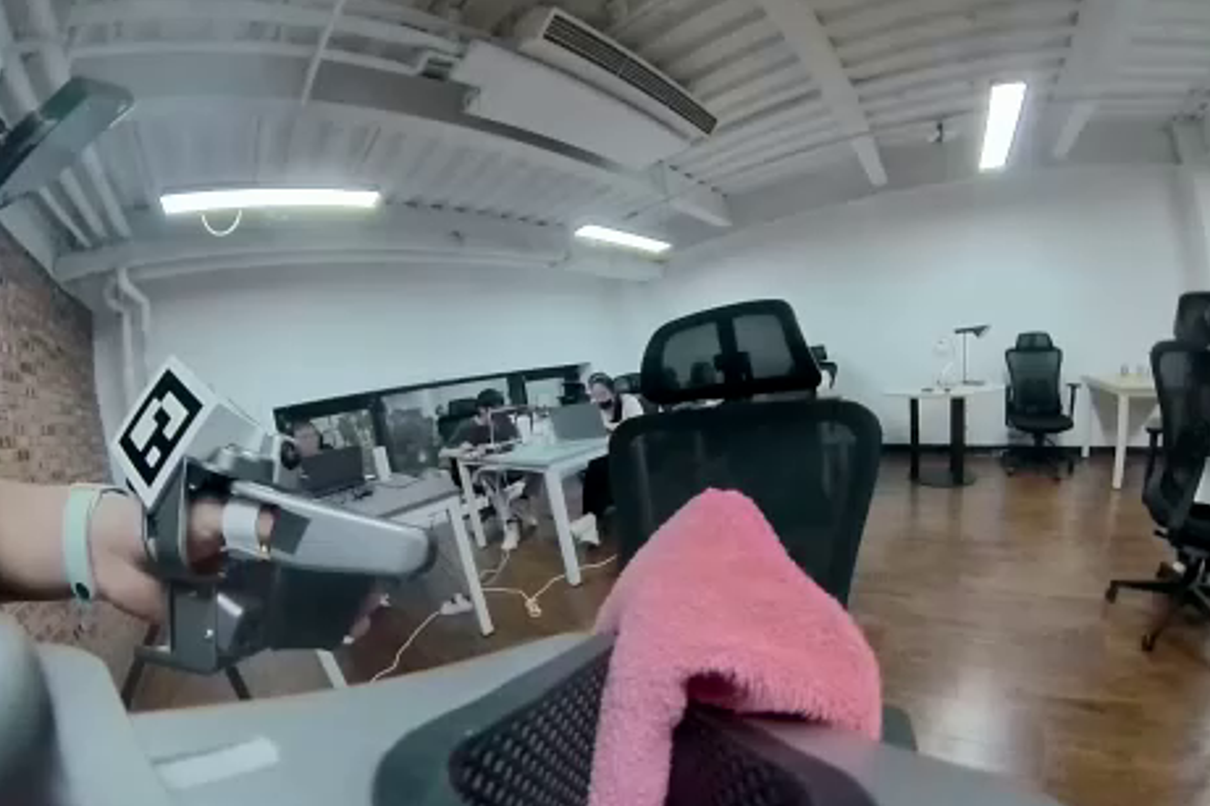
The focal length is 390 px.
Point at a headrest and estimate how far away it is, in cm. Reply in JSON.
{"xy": [733, 353], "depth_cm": 69.4}
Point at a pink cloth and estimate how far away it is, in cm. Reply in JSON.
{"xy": [709, 618], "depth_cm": 9.2}
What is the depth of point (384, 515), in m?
1.36
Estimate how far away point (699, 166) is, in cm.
312.5
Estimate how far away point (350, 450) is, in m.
1.91
